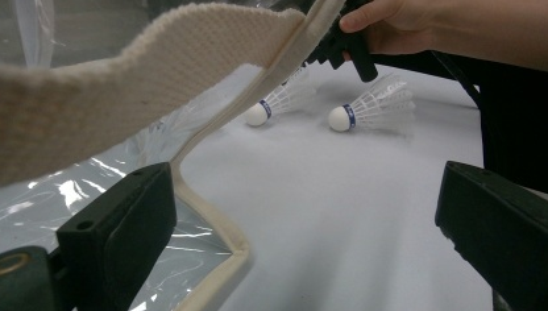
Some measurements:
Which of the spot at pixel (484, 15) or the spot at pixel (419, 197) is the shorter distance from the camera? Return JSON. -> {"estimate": "spot at pixel (419, 197)"}
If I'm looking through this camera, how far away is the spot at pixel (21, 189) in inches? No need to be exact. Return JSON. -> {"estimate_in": 8}
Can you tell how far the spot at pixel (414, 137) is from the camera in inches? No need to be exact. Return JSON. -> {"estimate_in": 12}
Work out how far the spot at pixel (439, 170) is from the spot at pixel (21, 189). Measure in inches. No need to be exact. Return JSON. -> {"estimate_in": 13}
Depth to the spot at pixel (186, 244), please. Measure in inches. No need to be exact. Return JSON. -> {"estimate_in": 6}
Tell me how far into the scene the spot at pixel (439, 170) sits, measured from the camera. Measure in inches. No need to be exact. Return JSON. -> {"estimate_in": 10}
